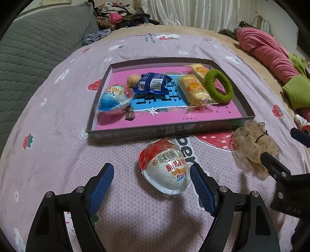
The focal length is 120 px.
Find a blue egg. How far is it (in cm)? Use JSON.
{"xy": [113, 97], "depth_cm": 18.0}
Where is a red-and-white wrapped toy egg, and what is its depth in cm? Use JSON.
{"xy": [164, 170], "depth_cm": 11.5}
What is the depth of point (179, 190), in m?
0.116
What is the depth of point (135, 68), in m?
0.300
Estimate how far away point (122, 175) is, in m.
0.158
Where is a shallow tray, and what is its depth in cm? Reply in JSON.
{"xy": [164, 130], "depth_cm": 17.7}
